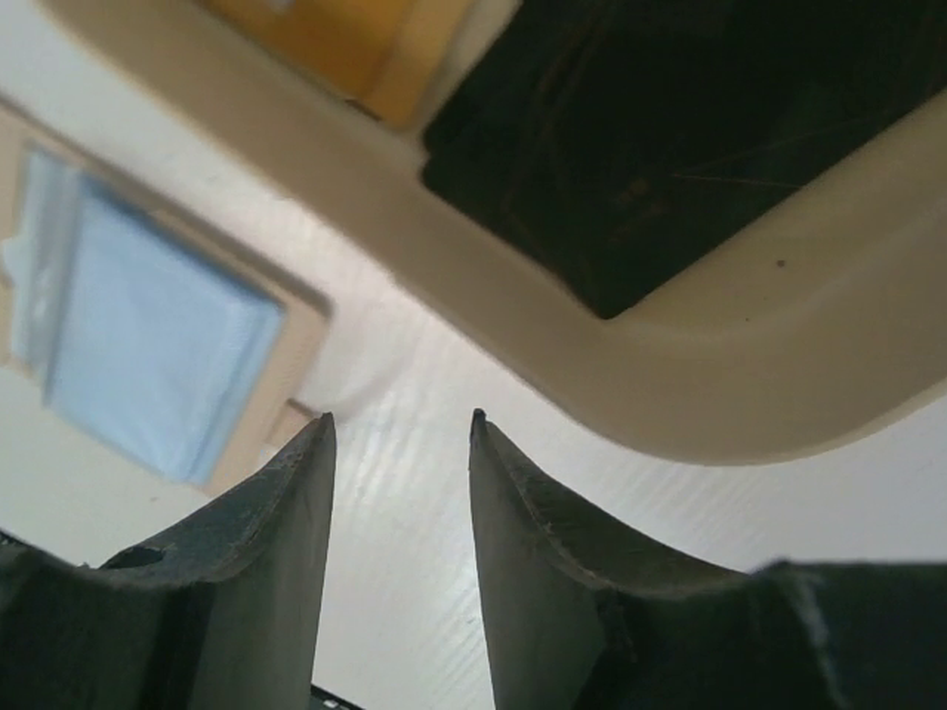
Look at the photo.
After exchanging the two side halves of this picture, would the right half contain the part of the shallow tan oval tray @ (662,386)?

no

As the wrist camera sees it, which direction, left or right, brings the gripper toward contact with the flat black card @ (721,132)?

right

